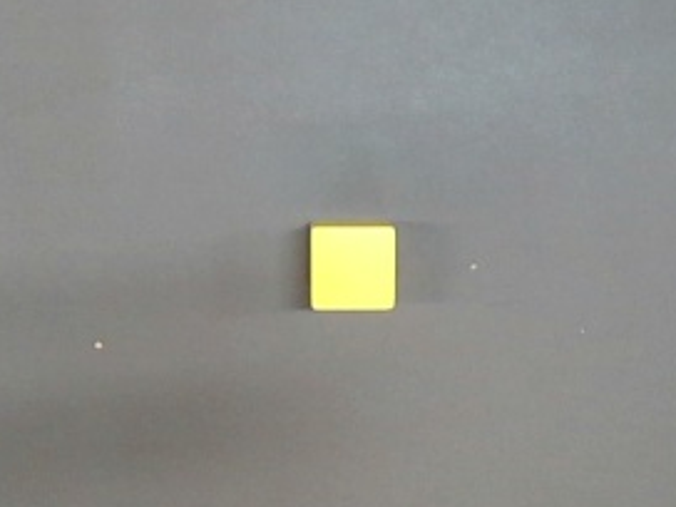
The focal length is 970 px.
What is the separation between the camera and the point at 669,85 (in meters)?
0.607

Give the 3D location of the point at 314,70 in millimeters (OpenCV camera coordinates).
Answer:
(-15, -114, 601)

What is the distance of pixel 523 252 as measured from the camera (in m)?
0.618

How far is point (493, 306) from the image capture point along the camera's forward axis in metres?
0.623

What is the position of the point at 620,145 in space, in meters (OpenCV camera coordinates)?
(0.177, -0.068, 0.611)

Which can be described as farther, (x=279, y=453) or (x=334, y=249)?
(x=279, y=453)

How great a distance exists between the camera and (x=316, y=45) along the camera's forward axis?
59.9 centimetres

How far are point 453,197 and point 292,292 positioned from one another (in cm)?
11.9

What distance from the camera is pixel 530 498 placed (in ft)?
2.096

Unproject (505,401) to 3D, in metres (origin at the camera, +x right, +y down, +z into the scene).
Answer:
(0.108, 0.096, 0.630)

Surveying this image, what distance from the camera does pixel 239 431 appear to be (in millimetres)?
629

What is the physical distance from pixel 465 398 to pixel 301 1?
27.4 centimetres

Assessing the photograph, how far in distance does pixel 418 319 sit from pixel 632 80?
0.201 m

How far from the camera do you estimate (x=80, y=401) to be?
62.4 cm

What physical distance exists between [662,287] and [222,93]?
30.6cm

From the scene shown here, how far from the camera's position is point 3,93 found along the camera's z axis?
598 mm

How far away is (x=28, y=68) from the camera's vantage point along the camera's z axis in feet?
1.956

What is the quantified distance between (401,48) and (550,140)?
110 mm

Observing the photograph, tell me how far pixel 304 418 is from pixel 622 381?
0.680 feet

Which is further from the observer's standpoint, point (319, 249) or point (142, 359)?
point (142, 359)

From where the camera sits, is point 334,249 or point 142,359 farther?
point 142,359
